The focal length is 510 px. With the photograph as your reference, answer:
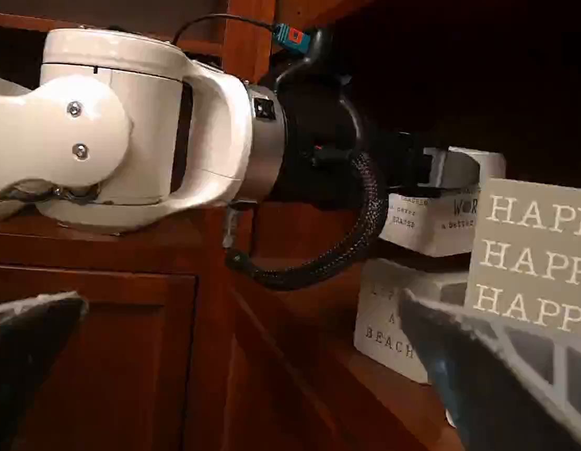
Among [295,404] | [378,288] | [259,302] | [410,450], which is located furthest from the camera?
[259,302]

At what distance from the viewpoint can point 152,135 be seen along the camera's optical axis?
0.256 metres

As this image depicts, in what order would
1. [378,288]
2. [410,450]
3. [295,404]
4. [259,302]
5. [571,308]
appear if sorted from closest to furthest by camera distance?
[571,308]
[410,450]
[378,288]
[295,404]
[259,302]

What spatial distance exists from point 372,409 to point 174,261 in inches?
18.21

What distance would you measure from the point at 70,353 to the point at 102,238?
0.570ft

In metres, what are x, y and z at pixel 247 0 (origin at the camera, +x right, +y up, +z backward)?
(-0.056, 0.313, -0.679)

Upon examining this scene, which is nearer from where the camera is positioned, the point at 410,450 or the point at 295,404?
the point at 410,450

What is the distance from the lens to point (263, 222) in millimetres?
737

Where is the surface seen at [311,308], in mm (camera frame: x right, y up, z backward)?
(23, -84, -523)

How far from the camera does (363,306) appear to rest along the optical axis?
42.2 centimetres

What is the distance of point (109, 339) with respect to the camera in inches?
28.76

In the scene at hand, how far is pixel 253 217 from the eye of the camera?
73.2 centimetres

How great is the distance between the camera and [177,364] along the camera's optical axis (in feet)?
2.503

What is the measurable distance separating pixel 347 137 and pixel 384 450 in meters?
0.191

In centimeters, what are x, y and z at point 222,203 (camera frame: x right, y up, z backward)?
(-3.7, 1.1, -28.3)

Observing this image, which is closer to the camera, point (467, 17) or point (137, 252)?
point (467, 17)

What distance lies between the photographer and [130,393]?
753 mm

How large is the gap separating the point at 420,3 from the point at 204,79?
224 millimetres

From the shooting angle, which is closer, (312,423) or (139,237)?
(312,423)

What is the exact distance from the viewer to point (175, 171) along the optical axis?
0.960 feet

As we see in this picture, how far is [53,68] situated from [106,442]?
0.678 meters

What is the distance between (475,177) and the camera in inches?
13.70

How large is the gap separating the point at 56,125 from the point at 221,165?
0.297 ft
